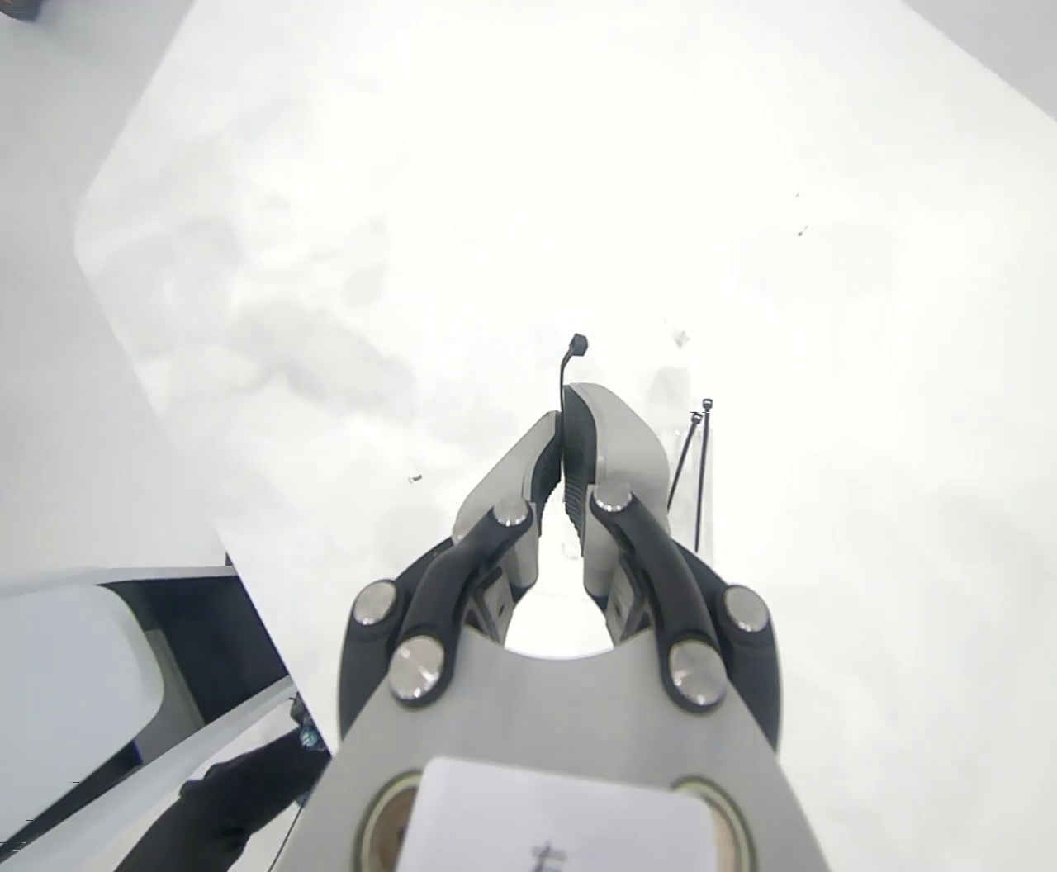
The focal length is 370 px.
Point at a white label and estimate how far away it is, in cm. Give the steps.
Location: (479, 816)
Edge pixels: (412, 814), (710, 814)
Span in the image = 710 - 412 = 298 px
Physical span: about 3.7 cm
Depth = focal length * physical span / span in the image = 370 * 3.7 / 298 = 4.6 cm
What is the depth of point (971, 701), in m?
0.177
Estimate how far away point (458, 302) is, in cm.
25.8
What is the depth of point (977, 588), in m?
0.176
